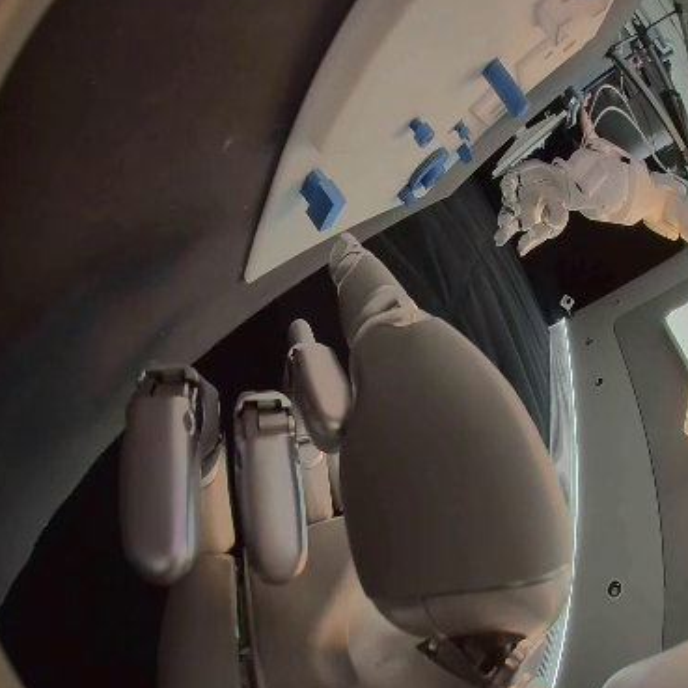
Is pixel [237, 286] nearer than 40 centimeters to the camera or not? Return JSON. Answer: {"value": true}
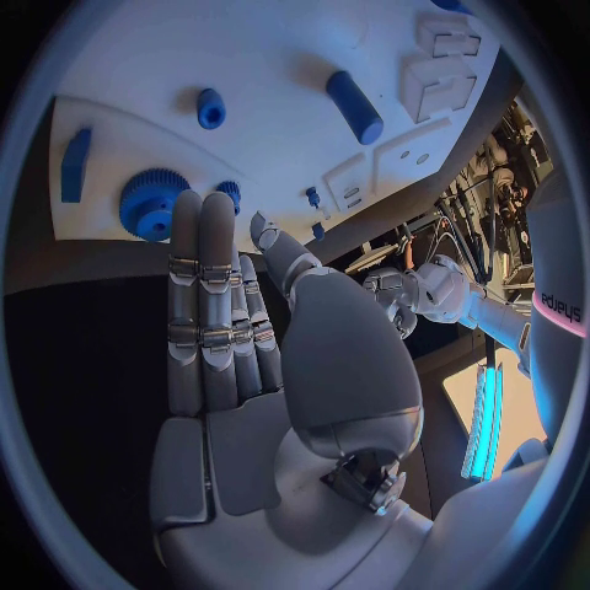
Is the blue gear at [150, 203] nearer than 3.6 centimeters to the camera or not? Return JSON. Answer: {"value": false}
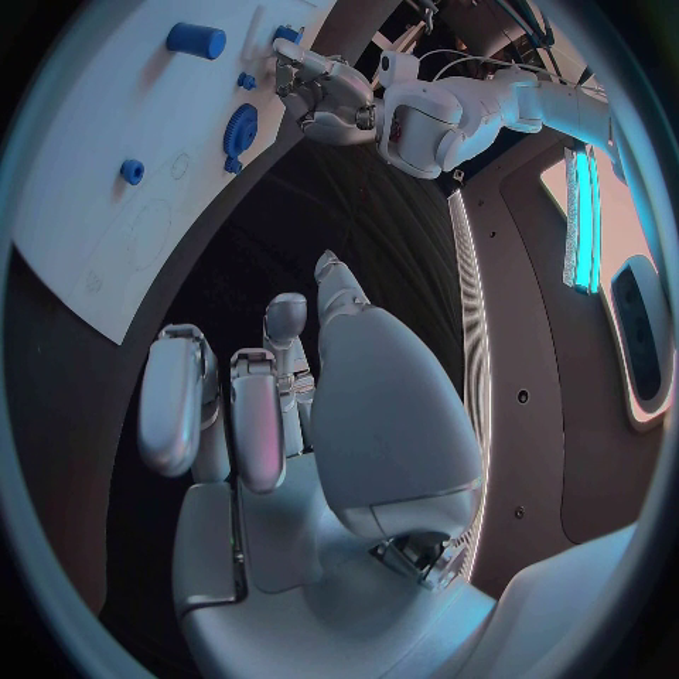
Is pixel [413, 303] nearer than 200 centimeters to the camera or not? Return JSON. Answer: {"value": true}
